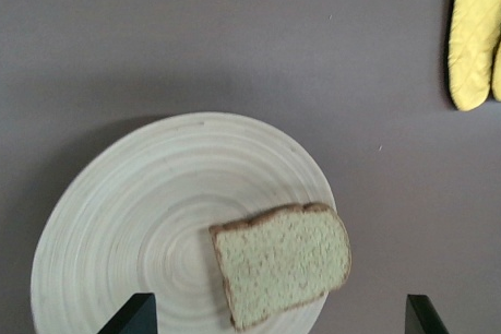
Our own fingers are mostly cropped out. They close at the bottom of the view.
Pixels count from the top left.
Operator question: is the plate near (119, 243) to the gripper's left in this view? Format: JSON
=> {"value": true}
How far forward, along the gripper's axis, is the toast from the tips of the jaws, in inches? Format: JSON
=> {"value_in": 11.3}
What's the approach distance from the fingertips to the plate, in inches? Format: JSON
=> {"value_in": 8.4}
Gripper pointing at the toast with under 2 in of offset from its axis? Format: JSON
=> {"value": false}
